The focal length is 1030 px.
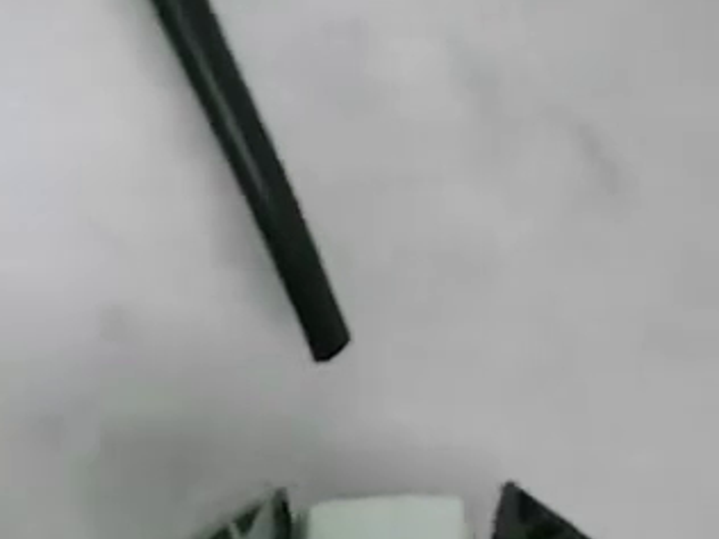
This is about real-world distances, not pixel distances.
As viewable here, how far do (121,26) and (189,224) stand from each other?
0.021 meters

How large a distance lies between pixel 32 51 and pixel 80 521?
0.063 metres

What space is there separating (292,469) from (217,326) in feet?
0.083

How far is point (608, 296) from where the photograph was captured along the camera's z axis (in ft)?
0.389

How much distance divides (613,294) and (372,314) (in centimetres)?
2.7

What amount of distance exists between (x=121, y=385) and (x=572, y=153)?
0.056m

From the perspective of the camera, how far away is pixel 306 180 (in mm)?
106

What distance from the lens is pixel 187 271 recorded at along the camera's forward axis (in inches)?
4.36

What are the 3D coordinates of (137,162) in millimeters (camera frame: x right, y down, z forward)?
(-22, -11, 103)

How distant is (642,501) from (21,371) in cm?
8.2

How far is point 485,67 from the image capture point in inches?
3.96

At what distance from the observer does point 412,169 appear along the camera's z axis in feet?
0.348

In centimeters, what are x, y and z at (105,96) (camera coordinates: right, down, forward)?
(-2.4, -1.6, 9.9)

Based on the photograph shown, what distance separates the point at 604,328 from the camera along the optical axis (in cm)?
12.1

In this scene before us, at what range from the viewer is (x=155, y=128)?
102mm

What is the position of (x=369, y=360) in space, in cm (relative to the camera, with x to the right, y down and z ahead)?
(0.1, 1.1, 12.1)

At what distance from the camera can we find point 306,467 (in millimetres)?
131

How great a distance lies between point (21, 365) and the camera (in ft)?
0.378
